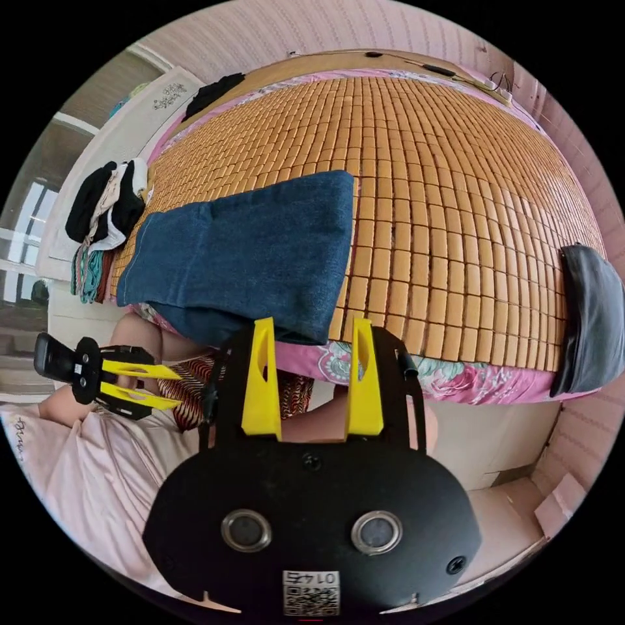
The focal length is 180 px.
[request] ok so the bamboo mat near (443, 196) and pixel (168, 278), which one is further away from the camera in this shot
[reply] Pixel (168, 278), I'd say.
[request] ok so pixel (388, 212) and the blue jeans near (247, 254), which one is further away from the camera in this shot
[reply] The blue jeans near (247, 254), I'd say.
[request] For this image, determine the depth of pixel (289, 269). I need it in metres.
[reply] Depth: 0.233 metres.
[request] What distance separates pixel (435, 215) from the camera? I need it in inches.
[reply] 8.1 inches.
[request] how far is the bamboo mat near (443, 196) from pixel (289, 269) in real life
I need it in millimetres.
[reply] The distance is about 266 millimetres.
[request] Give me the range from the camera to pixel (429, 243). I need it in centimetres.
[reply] I'd say 21.2 centimetres.
